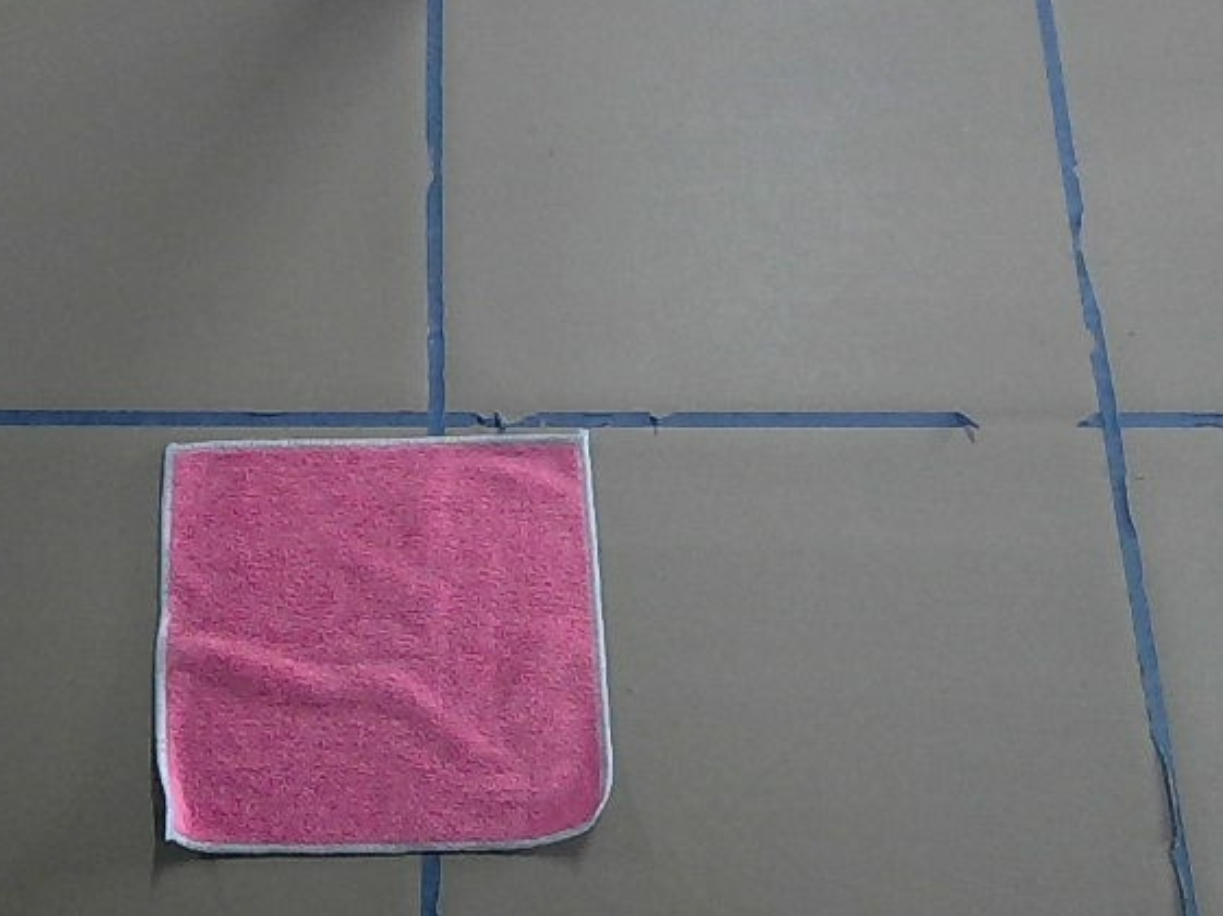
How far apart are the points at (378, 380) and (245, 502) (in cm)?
10.9
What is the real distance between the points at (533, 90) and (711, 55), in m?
0.12
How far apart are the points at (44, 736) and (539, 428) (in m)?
0.33
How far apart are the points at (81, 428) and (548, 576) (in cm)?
28.7
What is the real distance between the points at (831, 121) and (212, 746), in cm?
55.6
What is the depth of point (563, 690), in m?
0.84
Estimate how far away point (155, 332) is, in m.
0.92
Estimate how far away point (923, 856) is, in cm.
81.1
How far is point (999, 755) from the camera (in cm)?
82.8
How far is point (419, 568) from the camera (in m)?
0.86
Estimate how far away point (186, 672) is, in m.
0.84
